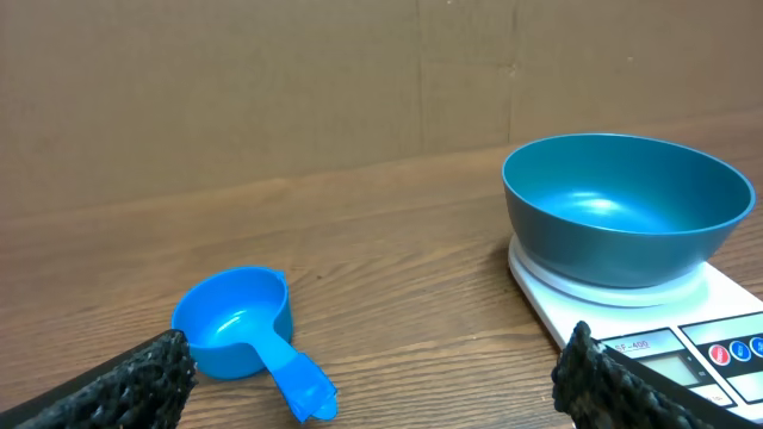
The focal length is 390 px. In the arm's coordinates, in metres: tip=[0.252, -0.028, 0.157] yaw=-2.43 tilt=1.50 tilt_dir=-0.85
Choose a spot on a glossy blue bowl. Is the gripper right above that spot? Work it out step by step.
Glossy blue bowl: pixel (627, 206)
Where the gripper would land: below the image
Error right in the image ≈ 0.218 m
Error up in the image ≈ 0.247 m
Image right, in the arm's axes = (cos(yaw), sin(yaw)) = (cos(-2.43), sin(-2.43)) = (-0.757, -0.653)
Image up, in the arm's axes = (-sin(yaw), cos(yaw)) = (0.653, -0.757)
Move = error right * image right + error up * image up = 0.218 * (-0.757, -0.653) + 0.247 * (0.653, -0.757) = (-0.004, -0.329) m
Goal = tip + move = (0.252, -0.028) + (-0.004, -0.329) = (0.248, -0.357) m
Length of the move = sqrt((-0.004)^2 + (-0.329)^2) = 0.329 m
Lined up (within 0.02 m)? 0.329 >= 0.02, so no
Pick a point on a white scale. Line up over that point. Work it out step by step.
White scale: pixel (672, 322)
Where the gripper would land: below the image
Error right in the image ≈ 0.195 m
Error up in the image ≈ 0.131 m
Image right, in the arm's axes = (cos(yaw), sin(yaw)) = (cos(-2.43), sin(-2.43)) = (-0.757, -0.653)
Image up, in the arm's axes = (-sin(yaw), cos(yaw)) = (0.653, -0.757)
Move = error right * image right + error up * image up = 0.195 * (-0.757, -0.653) + 0.131 * (0.653, -0.757) = (-0.062, -0.227) m
Goal = tip + move = (0.252, -0.028) + (-0.062, -0.227) = (0.190, -0.255) m
Length of the move = sqrt((-0.062)^2 + (-0.227)^2) = 0.235 m
Lined up already (within 0.02 m)? 0.235 >= 0.02, so no
